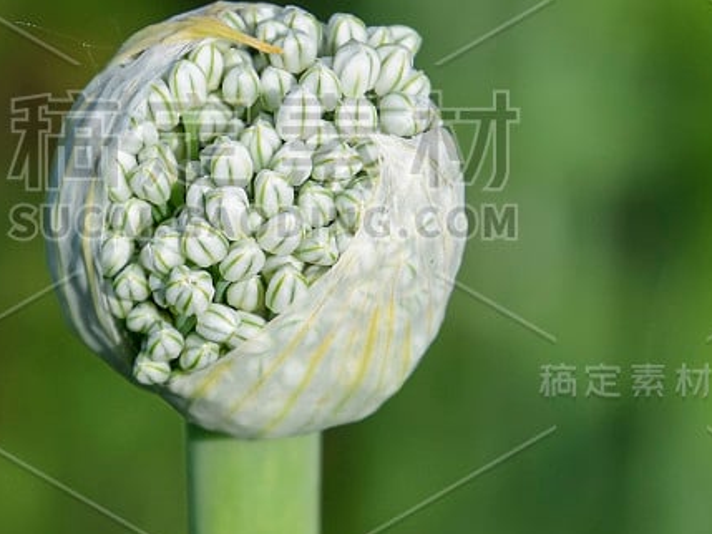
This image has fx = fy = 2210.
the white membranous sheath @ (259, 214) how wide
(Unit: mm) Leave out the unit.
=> 40
